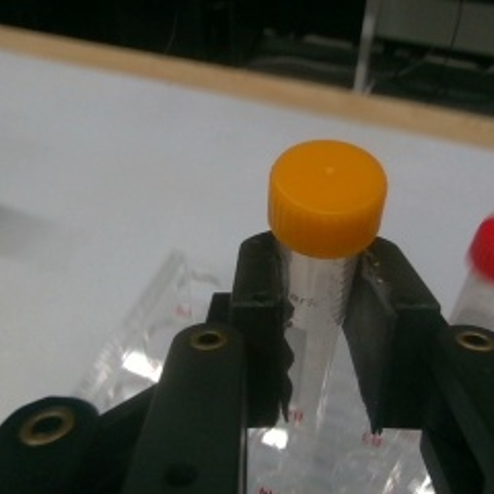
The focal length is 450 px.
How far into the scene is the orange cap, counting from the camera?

0.064 meters

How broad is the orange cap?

0.016 meters

